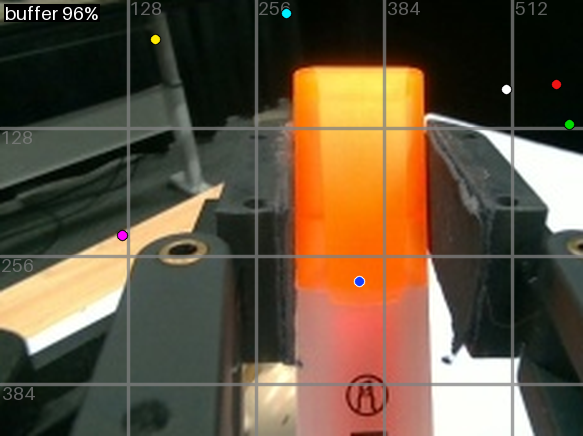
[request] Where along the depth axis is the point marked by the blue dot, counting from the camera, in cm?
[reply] Approx. 10.0cm
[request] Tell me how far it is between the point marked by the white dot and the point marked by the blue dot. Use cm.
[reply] Approx. 101.6cm
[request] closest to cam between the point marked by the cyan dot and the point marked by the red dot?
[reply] The point marked by the red dot
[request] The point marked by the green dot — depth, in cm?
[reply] Approx. 90.2cm
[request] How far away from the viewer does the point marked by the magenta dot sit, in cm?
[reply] Approx. 48.4cm
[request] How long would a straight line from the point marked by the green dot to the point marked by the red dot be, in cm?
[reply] Approx. 7.3cm
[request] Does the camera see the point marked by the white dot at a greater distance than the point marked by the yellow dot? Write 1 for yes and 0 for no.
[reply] 0
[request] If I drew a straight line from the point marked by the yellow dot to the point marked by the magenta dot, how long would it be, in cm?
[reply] Approx. 130.7cm
